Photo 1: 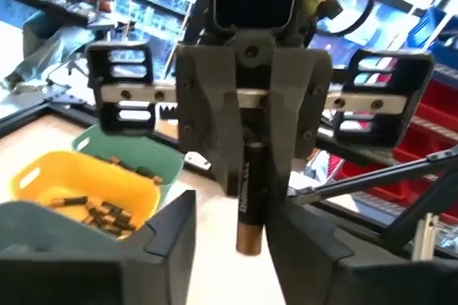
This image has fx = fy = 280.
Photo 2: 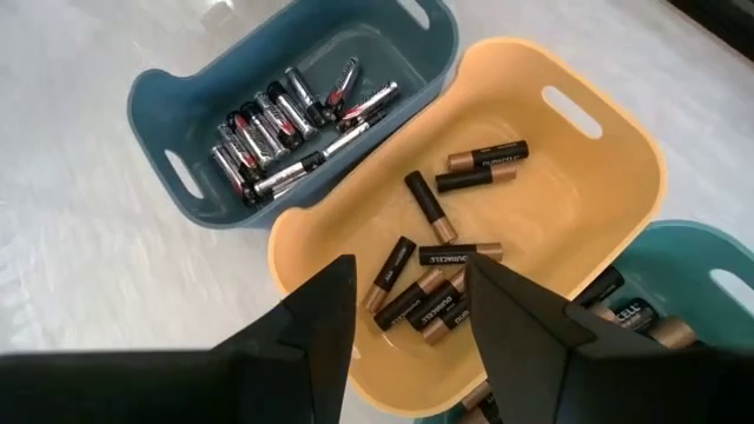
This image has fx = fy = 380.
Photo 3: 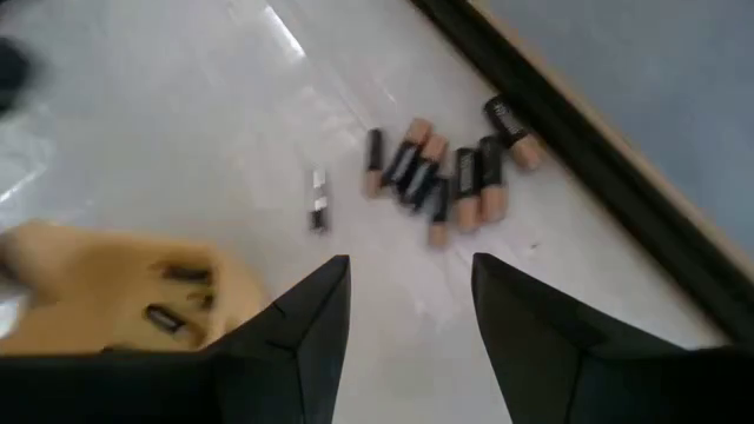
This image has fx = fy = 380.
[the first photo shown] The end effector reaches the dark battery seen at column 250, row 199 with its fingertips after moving 0.009 metres to the right, 0.007 metres up and 0.010 metres back.
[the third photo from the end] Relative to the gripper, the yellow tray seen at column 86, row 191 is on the left.
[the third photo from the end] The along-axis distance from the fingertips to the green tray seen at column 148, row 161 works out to 0.333 metres.
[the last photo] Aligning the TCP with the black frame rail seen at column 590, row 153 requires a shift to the right.
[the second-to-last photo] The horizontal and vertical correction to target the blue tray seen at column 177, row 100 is 0.122 metres to the left and 0.038 metres up.
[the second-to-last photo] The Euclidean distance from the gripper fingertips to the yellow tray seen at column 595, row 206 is 0.128 metres.
